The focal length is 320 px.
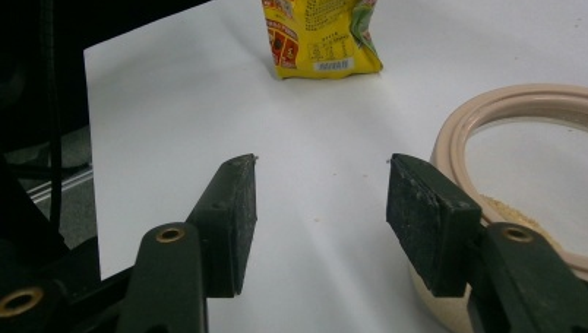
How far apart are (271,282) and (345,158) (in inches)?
3.97

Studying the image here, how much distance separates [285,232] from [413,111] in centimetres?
13.7

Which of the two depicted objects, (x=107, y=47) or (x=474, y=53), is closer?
(x=474, y=53)

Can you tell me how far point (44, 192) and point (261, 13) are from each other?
1.204 metres

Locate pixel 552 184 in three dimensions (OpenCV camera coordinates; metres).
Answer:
(0.155, 0.011, 0.187)

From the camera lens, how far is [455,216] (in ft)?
0.236

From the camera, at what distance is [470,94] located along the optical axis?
24.6cm

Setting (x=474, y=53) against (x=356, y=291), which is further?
(x=474, y=53)

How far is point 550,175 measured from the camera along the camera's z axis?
0.191 m

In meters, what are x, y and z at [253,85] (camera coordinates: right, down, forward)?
(-0.039, -0.078, 0.306)

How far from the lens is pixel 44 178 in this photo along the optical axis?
1173mm

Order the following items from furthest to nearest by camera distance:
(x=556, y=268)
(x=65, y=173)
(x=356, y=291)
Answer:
(x=65, y=173) > (x=356, y=291) > (x=556, y=268)

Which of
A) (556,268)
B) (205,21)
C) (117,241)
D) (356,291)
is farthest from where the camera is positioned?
(205,21)

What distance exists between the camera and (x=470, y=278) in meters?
0.073

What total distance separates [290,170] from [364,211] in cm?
6.3

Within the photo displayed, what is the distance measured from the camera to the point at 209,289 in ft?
0.256

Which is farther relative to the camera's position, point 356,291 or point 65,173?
point 65,173

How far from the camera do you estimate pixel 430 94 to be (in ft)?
0.836

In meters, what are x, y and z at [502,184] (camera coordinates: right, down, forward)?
(0.129, 0.011, 0.194)

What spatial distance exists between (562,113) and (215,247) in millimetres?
132

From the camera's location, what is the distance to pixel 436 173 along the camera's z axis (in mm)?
93

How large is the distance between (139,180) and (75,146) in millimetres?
1234

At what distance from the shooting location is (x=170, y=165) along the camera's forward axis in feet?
0.859
